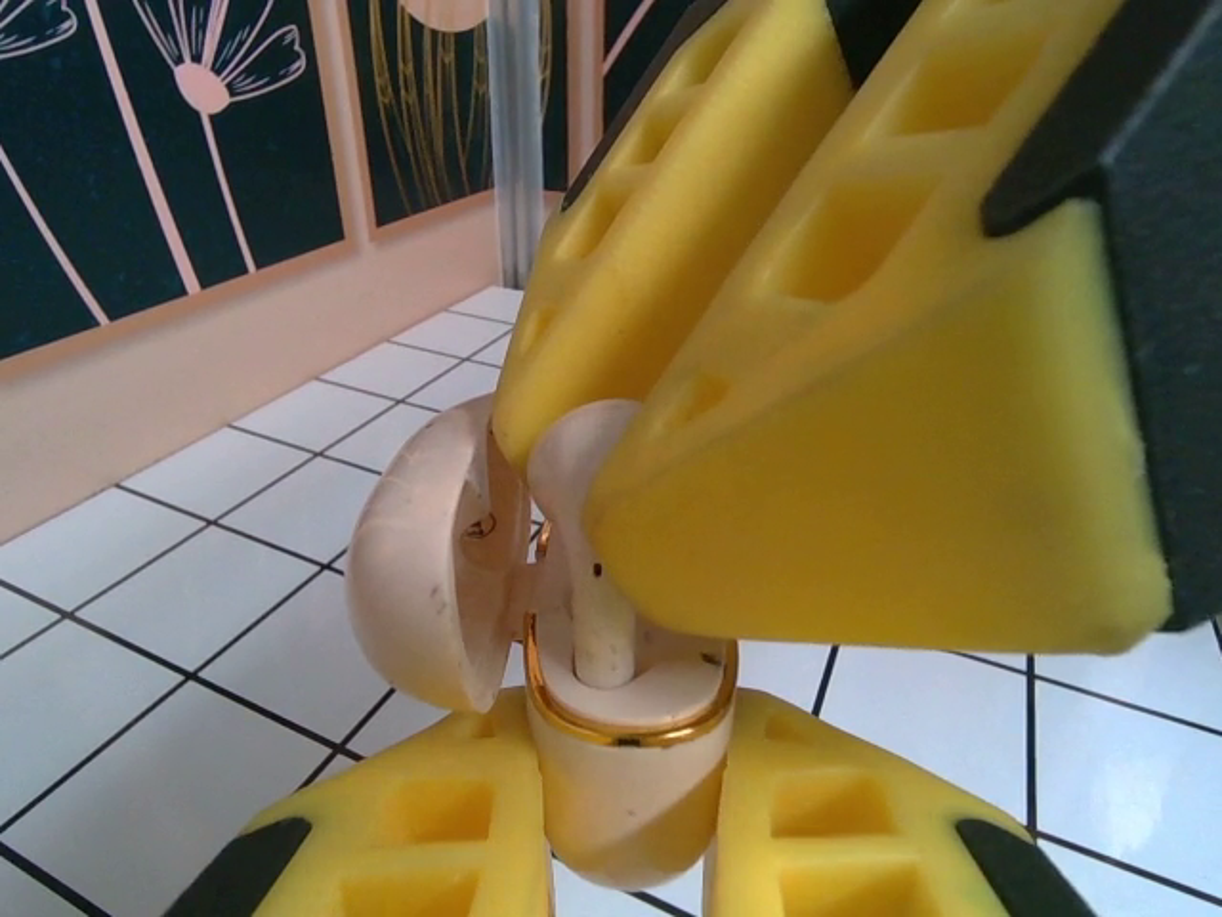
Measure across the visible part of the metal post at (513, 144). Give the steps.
True size ≈ 5.5 cm
Edge pixels: (493, 145), (541, 144)
Size in the image = sqrt((541 - 493)^2 + (145 - 144)^2) = 48 px
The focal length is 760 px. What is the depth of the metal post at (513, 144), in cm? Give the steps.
Depth = focal length * true size / size in the image = 760 * 5.5 / 48 = 87.1 cm
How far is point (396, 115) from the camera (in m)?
0.711
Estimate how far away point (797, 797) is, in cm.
7.4
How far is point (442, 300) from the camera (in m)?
0.844
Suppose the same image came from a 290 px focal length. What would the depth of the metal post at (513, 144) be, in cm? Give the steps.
Depth = focal length * true size / size in the image = 290 * 5.5 / 48 = 33.2 cm
